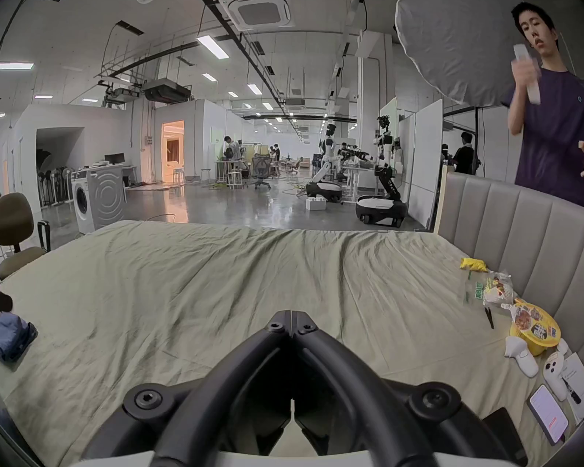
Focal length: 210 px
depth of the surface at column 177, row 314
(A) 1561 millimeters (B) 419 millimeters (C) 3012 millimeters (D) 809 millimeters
(B) 419 millimeters
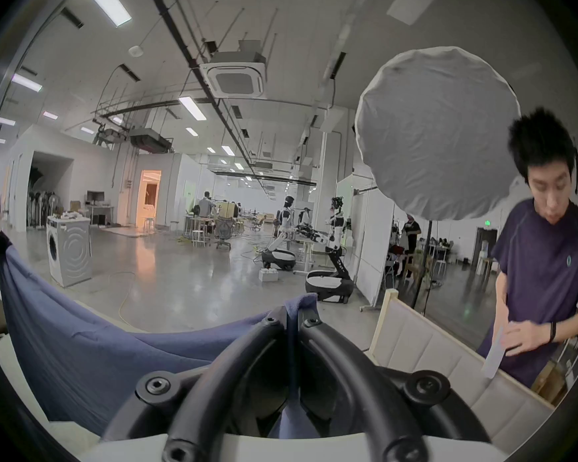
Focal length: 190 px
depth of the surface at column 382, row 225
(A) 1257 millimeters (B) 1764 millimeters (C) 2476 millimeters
(C) 2476 millimeters
